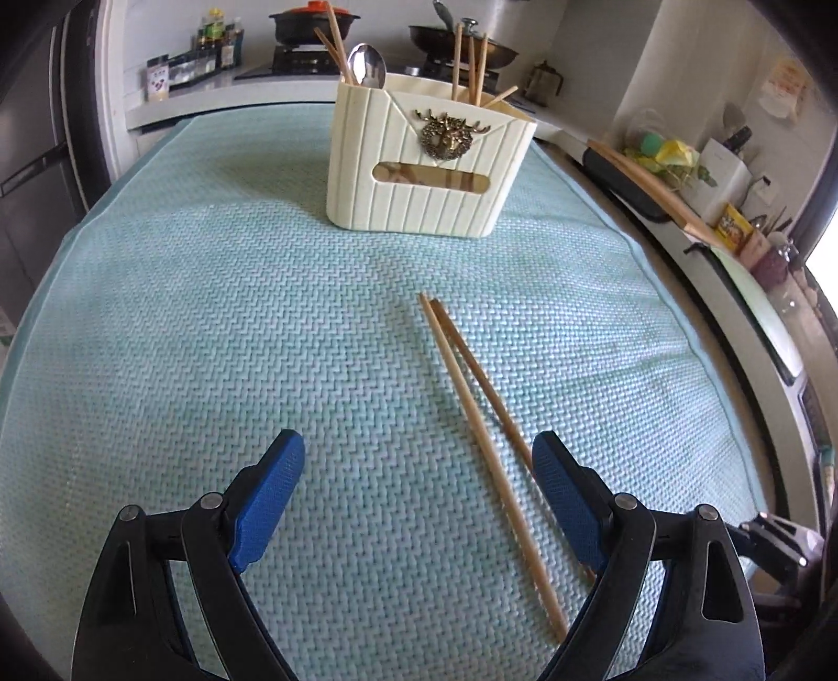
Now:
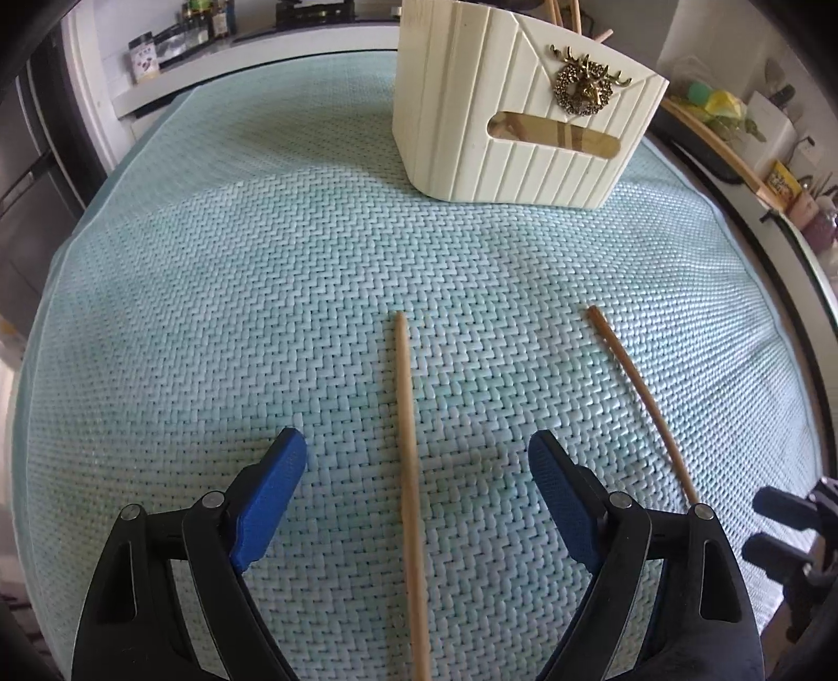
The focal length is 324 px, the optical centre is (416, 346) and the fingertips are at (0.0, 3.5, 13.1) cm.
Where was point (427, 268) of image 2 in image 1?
[325, 277]
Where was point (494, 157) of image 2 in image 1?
[379, 196]
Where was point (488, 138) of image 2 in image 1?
[374, 181]
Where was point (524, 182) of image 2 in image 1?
[407, 214]
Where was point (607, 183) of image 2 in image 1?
[485, 214]
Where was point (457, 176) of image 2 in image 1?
[354, 211]
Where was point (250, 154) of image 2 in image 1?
[224, 185]
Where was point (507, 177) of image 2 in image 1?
[392, 211]
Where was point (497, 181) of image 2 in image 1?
[385, 214]
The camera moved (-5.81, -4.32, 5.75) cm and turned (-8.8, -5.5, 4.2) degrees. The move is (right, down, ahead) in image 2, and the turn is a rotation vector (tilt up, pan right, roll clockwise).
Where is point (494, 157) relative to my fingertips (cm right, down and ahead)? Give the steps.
Same point in image 1: (379, 196)
Lens distortion: too large to triangulate
Estimated depth ~ 15.0 cm
Right of the camera ~ 4.2 cm
Down from the camera ~ -10.2 cm
Offset = (right, down, depth) - fingertips = (4.2, -10.2, 15.0) - (0.0, 3.5, 13.1) = (4.2, -13.7, 1.9) cm
Would the fingertips close on that exact spot? no
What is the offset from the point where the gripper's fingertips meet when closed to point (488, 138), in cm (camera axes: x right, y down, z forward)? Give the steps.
Same point in image 1: (374, 181)
Lens distortion: too large to triangulate
Estimated depth ~ 13.9 cm
Right of the camera ~ 3.7 cm
Down from the camera ~ -10.7 cm
Offset = (right, down, depth) - fingertips = (3.7, -10.7, 13.9) - (0.0, 3.5, 13.1) = (3.7, -14.2, 0.8) cm
Would the fingertips close on that exact spot? no
